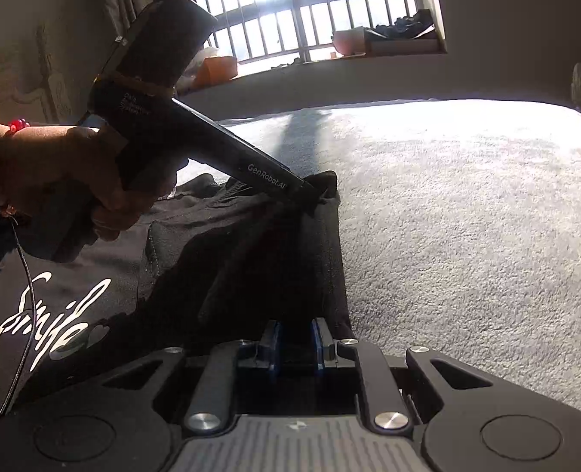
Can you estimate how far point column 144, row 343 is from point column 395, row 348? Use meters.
0.120
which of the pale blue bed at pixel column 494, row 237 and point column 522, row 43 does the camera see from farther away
point column 522, row 43
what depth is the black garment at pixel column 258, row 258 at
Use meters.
0.183
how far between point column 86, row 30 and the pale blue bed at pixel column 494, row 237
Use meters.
1.935
